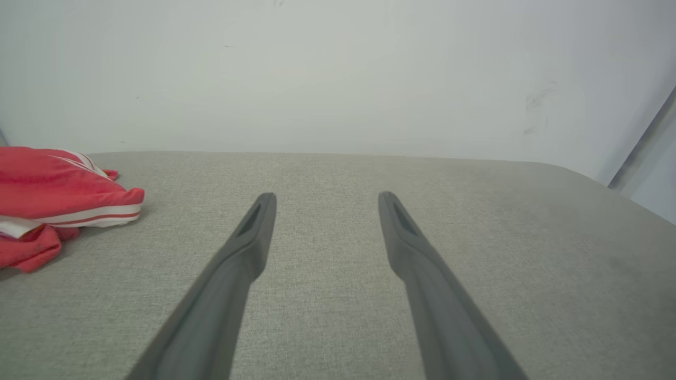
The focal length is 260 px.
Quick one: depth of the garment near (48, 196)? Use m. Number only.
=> 0.23
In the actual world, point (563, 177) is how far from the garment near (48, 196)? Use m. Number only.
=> 0.80
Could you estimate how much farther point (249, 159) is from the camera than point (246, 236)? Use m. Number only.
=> 0.36
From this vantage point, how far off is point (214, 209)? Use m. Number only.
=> 0.30
